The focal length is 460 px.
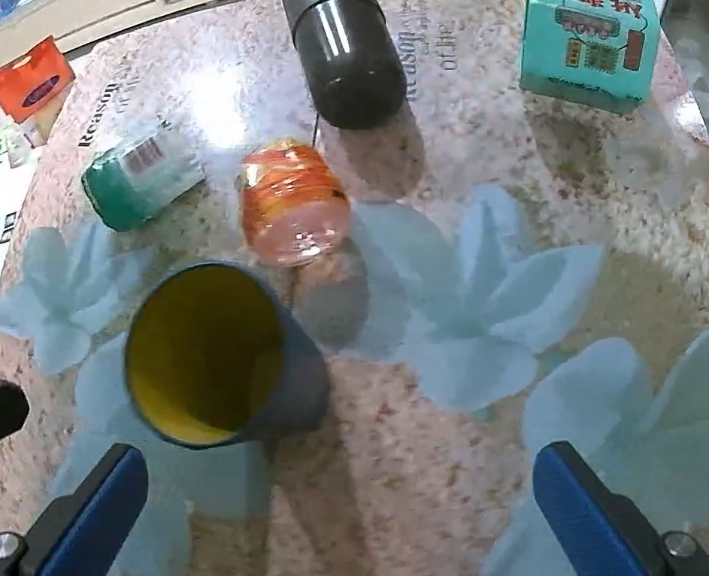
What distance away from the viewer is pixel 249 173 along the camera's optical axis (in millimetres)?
260

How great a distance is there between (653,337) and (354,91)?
0.246 m

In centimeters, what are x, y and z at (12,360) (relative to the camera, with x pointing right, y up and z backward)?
(-30.3, -6.0, -32.4)

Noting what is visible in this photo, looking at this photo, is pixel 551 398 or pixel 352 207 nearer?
pixel 551 398

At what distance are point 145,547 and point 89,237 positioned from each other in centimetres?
25.3

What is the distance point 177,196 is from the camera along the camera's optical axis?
0.326 m

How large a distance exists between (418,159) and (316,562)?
0.270m

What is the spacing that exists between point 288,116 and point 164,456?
26.9 centimetres

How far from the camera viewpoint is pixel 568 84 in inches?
10.43

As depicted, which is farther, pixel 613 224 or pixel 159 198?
pixel 159 198

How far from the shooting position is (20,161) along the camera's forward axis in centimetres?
80.3

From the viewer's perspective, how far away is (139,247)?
13.06 inches

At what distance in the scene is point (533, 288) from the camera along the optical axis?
0.268 m

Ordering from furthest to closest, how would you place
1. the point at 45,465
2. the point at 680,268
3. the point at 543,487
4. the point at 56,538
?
the point at 45,465 > the point at 680,268 > the point at 543,487 > the point at 56,538

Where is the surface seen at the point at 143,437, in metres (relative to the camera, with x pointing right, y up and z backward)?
(-0.144, -0.101, -0.280)

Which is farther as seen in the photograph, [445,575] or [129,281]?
[129,281]

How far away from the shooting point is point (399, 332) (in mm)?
274

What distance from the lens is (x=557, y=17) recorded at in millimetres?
233

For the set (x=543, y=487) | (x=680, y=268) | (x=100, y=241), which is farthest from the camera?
(x=100, y=241)

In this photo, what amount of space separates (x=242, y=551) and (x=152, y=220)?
0.252 meters

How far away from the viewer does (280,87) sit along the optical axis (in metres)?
0.361

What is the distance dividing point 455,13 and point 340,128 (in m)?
0.169

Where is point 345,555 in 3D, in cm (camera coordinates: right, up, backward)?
(-0.4, -15.4, -23.4)
